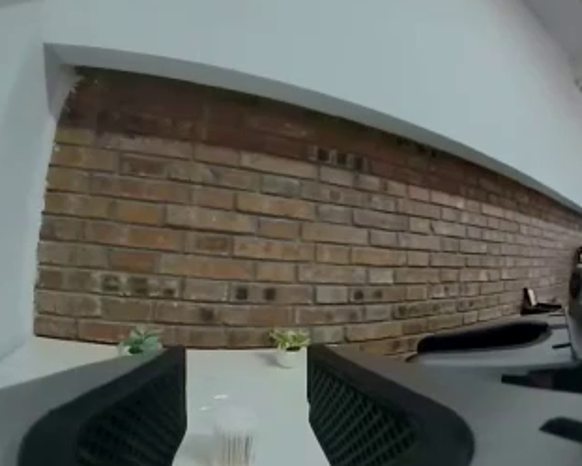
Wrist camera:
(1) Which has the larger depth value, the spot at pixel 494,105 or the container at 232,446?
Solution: spot at pixel 494,105
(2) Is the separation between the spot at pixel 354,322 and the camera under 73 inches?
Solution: Yes
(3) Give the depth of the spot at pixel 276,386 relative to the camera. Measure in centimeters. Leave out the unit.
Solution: 53.2
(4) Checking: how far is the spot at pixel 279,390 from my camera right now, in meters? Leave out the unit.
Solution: 0.520
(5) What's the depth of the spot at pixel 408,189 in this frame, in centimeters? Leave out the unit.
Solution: 97.5
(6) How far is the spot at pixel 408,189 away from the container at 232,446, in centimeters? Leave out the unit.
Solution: 93.2
